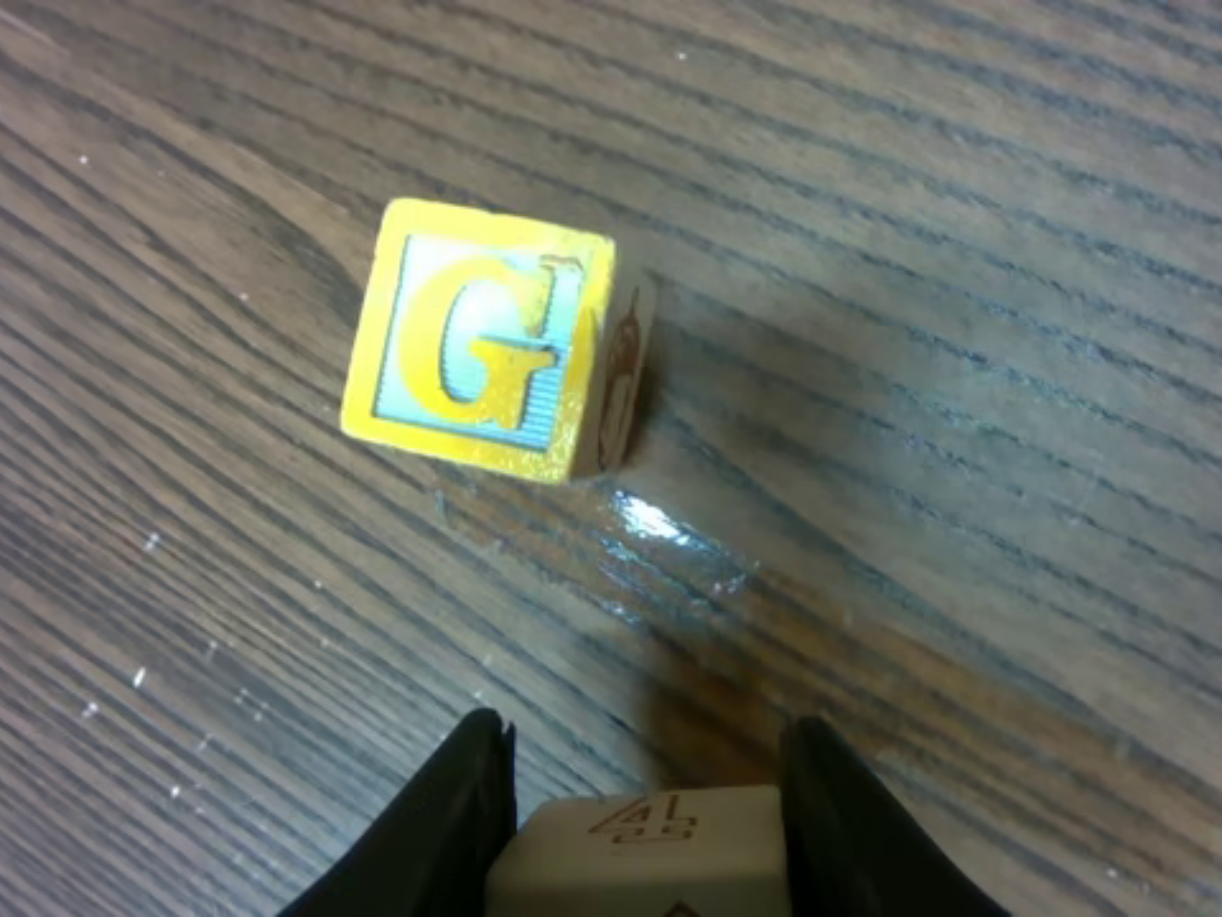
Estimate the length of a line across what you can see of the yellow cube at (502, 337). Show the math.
Real span ≈ 2.9 cm
Edge pixels: (473, 465), (529, 219)
Span in pixels = sqrt((529 - 473)^2 + (465 - 219)^2) = 252 px
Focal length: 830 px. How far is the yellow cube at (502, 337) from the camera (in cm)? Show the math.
Depth = focal length * real span / span in pixels = 830 * 2.9 / 252 = 9.6 cm
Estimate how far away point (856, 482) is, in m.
0.12
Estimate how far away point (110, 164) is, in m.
0.14
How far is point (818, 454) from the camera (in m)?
0.12
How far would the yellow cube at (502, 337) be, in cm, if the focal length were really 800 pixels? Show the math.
Depth = focal length * real span / span in pixels = 800 * 2.9 / 252 = 9.2 cm
